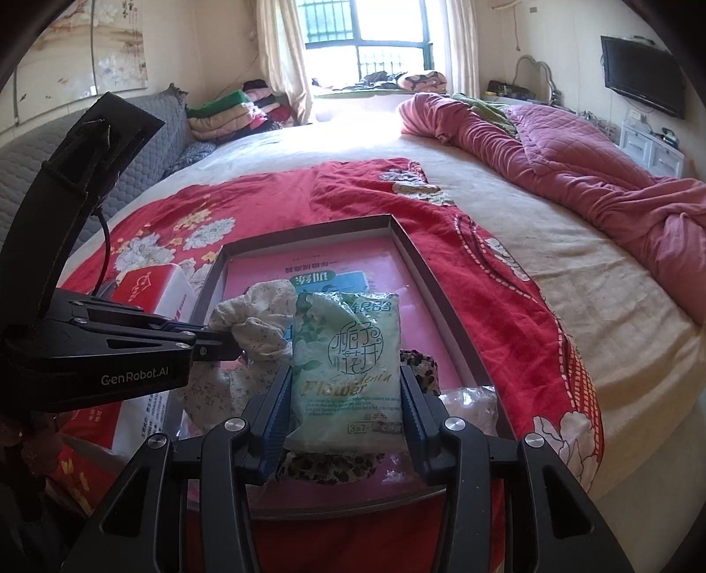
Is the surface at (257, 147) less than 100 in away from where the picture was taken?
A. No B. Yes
B
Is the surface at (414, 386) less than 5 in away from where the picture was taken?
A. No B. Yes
B
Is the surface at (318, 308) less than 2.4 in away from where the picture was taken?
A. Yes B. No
B
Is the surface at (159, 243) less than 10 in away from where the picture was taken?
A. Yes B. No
B
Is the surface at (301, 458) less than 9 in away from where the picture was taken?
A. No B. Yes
B
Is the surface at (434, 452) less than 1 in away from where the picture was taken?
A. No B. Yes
A
